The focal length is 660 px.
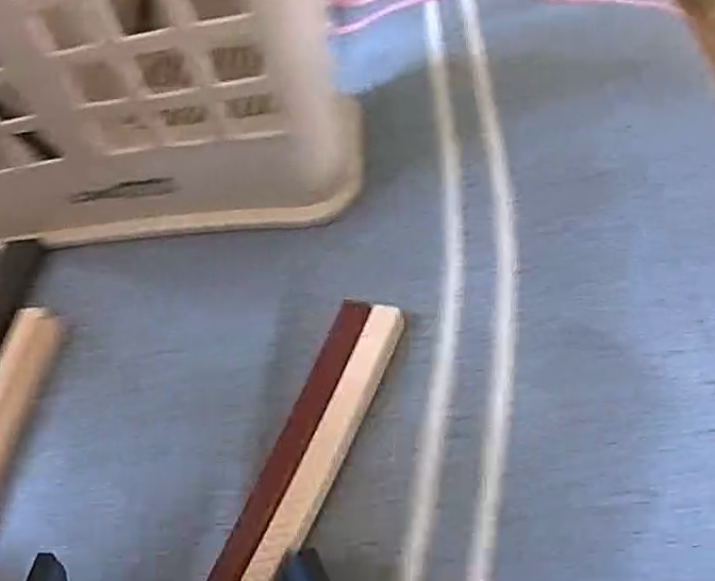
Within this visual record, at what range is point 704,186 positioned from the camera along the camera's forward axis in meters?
0.16

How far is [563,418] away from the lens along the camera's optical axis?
12.9cm

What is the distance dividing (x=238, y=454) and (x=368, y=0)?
17.9 centimetres

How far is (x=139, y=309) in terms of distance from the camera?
0.16m

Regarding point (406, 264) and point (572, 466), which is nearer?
point (572, 466)

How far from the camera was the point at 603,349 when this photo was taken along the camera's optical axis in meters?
0.14

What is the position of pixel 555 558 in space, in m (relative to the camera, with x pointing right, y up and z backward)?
(0.039, -0.047, -0.111)

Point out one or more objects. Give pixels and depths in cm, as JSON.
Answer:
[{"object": "white lattice utensil caddy", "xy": [84, 33], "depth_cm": 13.5}]

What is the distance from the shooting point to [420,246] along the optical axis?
16.3 centimetres

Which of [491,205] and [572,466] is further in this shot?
[491,205]

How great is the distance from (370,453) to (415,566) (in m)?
0.03

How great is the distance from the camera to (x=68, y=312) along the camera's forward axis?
0.17m

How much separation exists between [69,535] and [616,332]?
129 mm

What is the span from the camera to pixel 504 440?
128mm

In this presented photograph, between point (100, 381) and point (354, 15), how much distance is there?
16.3 cm

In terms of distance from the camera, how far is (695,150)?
0.555 ft

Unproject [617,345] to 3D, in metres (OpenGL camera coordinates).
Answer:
(0.058, -0.010, -0.137)
